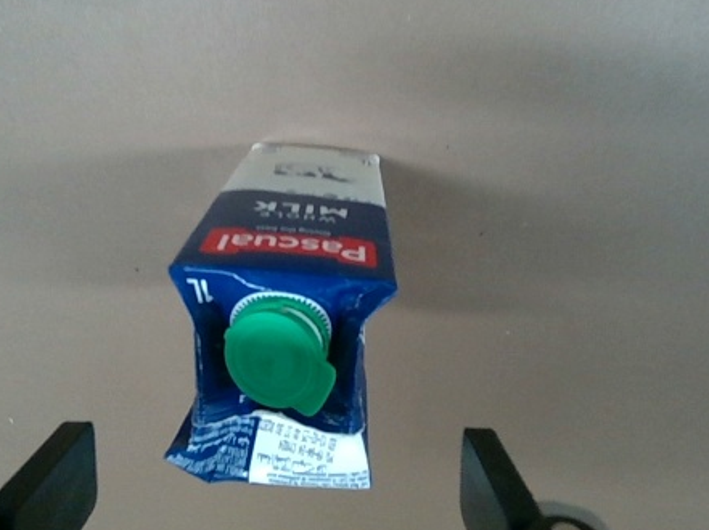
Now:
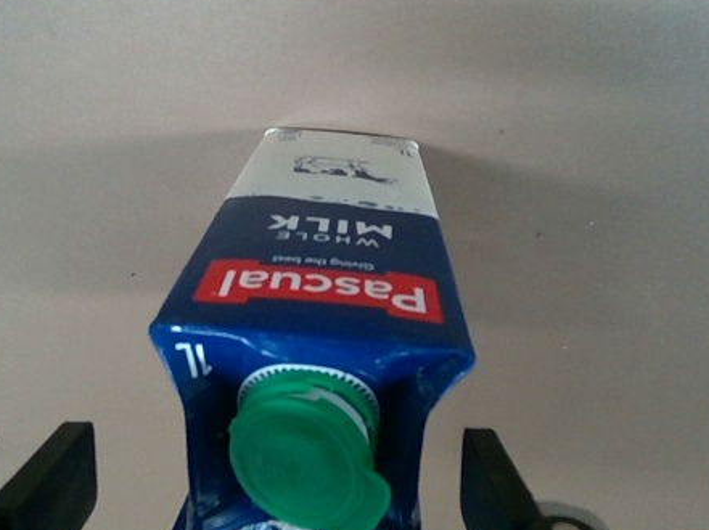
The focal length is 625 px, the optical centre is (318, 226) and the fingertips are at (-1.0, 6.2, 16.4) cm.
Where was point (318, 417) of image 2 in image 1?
[286, 324]
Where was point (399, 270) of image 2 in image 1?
[349, 236]
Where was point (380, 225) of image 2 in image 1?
[338, 209]
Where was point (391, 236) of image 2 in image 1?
[346, 216]
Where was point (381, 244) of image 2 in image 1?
[338, 221]
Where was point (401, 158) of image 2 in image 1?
[362, 166]
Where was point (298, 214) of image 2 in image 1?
[276, 201]
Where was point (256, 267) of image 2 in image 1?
[244, 232]
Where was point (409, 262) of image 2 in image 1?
[357, 232]
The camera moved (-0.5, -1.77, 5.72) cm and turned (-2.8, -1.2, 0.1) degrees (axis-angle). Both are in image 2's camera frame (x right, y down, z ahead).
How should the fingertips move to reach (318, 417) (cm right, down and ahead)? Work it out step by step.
In image 1: (286, 324)
Lens distortion: small
Corrected for the turn = (286, 324) rotated by (2.8, 1.2, -0.1) degrees = (299, 293)
Parallax in y = 293 - 417 = -124 px
Pixels from centre = 293 - 226 = 67 px
Depth = (focal length * move down - pixels from centre * move ahead) / parallax = (625 * (-1.77) - 67 * 5.72) / (-124) = (-1106.25 - 383.24) / (-124) = -1489.49 / (-124) = 12.0 cm
Right of the camera = (x - centre x) * depth / focal length = (318 - 318) * 12.0 / 625 = 0.0 cm
Down from the camera = (y - centre y) * depth / focal length = (417 - 226) * 12.0 / 625 = 3.7 cm
From the fingertips = (right, down, depth) - fingertips = (0.0, 3.7, 12.0) - (-1.0, 6.2, 16.4) = (1.0, -2.5, -4.4) cm
Between the fingers? no
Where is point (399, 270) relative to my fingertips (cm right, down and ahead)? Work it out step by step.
In image 1: (349, 236)
Lens distortion: small
Corrected for the turn = (349, 236) rotated by (2.8, 1.2, -0.1) degrees = (362, 205)
Parallax in y = 205 - 270 = -65 px
Pixels from centre = 205 - 226 = -21 px
Depth = (focal length * move down - pixels from centre * move ahead) / parallax = (625 * (-1.77) - (-21) * 5.72) / (-65) = (-1106.25 - (-120.12)) / (-65) = -986.13 / (-65) = 15.2 cm
Right of the camera = (x - centre x) * depth / focal length = (399 - 318) * 15.2 / 625 = 2.0 cm
Down from the camera = (y - centre y) * depth / focal length = (270 - 226) * 15.2 / 625 = 1.1 cm
From the fingertips = (right, down, depth) - fingertips = (2.0, 1.1, 15.2) - (-1.0, 6.2, 16.4) = (3.0, -5.1, -1.2) cm
Between the fingers? no
